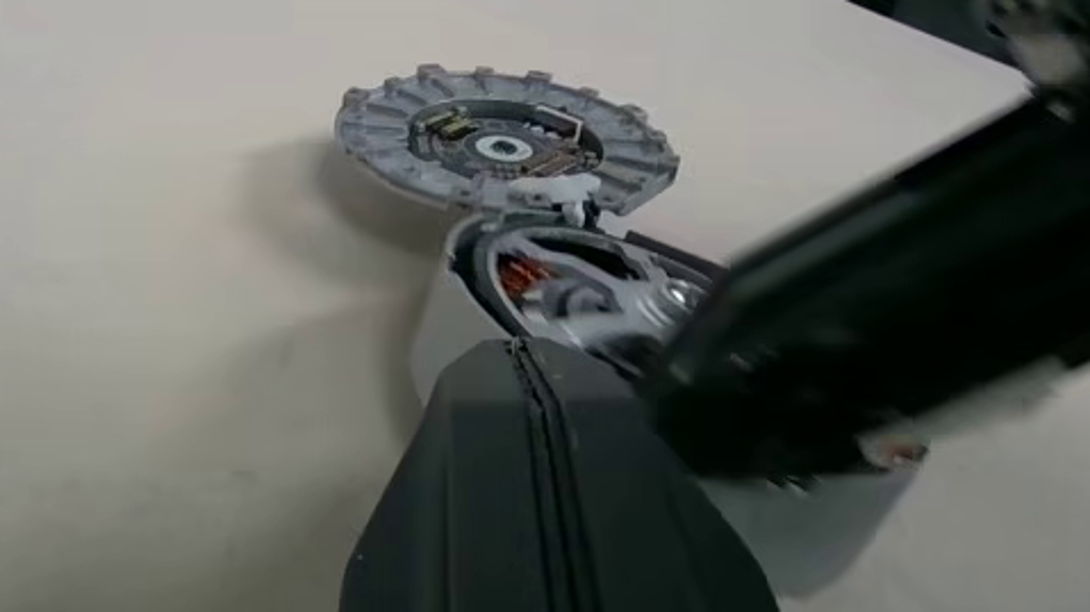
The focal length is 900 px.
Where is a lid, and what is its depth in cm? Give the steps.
Position in the image: (481, 139)
Edges: (335, 132), (669, 148)
Size in pixels = √((669 - 335)² + (148 - 132)²) = 334 px
True size ≈ 9.3 cm
Depth = focal length · true size / size in pixels = 900 · 9.3 / 334 = 25.1 cm
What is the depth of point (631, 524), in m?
0.07
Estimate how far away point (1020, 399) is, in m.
0.12
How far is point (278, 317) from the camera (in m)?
0.20
